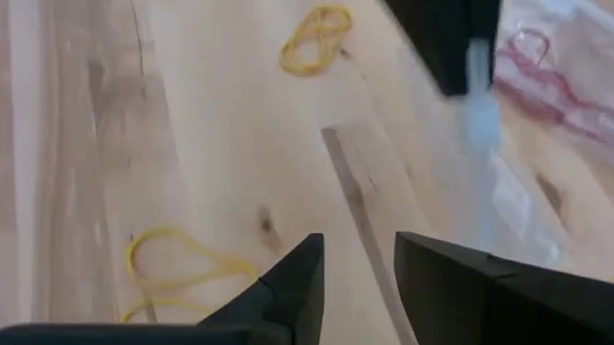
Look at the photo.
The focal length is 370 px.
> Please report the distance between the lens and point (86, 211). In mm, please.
209 mm
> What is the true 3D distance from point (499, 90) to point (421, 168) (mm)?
98 mm
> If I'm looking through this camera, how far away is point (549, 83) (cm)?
28.1 cm
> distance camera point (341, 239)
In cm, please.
21.5 cm
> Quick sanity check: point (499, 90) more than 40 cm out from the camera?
no
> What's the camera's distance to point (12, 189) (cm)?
21.1 cm
